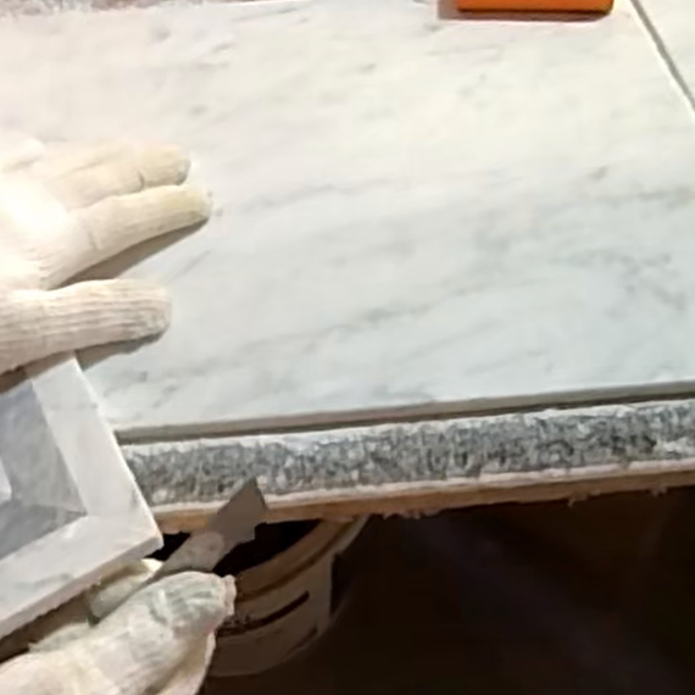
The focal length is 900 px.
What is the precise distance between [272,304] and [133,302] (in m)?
0.059

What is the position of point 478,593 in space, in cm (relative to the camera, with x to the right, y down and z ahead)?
(13.1, 24.1, 94.1)

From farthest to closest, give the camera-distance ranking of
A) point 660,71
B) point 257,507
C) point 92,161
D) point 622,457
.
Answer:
point 660,71
point 92,161
point 622,457
point 257,507

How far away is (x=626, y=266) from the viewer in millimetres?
400

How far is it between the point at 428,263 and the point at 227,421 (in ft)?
0.373

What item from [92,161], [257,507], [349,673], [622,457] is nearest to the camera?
[257,507]

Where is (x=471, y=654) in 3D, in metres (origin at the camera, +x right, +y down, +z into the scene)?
(0.119, 0.291, 0.915)

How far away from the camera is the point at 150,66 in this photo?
0.497 metres

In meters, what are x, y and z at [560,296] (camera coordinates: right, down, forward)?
(0.092, -0.023, 0.393)

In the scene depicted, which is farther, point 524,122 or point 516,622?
point 516,622

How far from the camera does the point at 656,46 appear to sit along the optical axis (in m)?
0.494

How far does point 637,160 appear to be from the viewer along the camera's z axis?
44.0 centimetres

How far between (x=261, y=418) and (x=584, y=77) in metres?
0.268

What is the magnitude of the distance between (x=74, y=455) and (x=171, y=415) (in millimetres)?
40

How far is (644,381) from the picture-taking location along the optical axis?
0.366 m

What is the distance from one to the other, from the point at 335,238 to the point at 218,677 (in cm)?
60.6

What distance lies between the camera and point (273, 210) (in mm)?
428

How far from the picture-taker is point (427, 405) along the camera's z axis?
0.365 meters

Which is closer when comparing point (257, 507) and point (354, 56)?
point (257, 507)

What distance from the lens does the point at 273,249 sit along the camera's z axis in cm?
41.2

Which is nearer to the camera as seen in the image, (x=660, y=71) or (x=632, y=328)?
(x=632, y=328)

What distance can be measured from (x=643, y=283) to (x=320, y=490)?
0.546 feet

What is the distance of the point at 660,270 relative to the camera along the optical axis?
1.307 feet
